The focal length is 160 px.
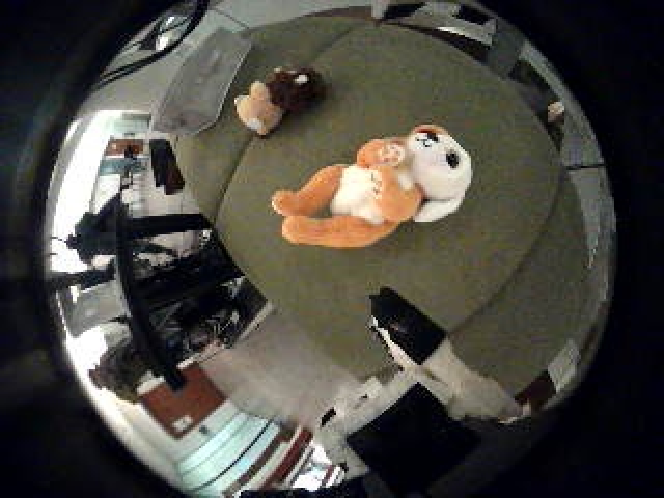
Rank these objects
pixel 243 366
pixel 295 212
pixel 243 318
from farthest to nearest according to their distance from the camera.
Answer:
1. pixel 243 366
2. pixel 243 318
3. pixel 295 212

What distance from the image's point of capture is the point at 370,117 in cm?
18.5

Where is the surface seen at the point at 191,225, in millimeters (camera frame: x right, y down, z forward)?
(-465, -68, 415)

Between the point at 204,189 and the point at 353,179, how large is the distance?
457mm

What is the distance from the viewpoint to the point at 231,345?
64.0cm

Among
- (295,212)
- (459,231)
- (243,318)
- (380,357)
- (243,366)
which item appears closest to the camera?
(295,212)

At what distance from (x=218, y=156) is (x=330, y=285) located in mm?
420

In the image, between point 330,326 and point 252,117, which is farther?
point 330,326

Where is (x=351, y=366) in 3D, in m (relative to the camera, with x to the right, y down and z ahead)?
(0.049, 0.265, 0.283)

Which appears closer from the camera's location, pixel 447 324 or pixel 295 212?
pixel 295 212

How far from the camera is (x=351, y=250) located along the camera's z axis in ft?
0.758

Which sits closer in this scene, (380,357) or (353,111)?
(353,111)

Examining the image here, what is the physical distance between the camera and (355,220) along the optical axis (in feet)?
0.486

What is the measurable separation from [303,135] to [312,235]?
19.3 centimetres

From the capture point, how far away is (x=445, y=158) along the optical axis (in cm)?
10.5

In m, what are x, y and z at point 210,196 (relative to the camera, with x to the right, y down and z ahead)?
(-0.330, -0.137, 0.355)

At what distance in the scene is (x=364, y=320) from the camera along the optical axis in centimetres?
25.0

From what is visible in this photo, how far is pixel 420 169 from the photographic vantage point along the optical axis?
0.118 m

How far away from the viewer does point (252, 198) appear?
0.291 meters

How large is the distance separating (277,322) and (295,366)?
400 mm

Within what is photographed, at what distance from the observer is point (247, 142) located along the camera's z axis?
27.8 cm

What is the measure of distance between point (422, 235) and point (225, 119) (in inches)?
20.72

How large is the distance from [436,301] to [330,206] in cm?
21.3
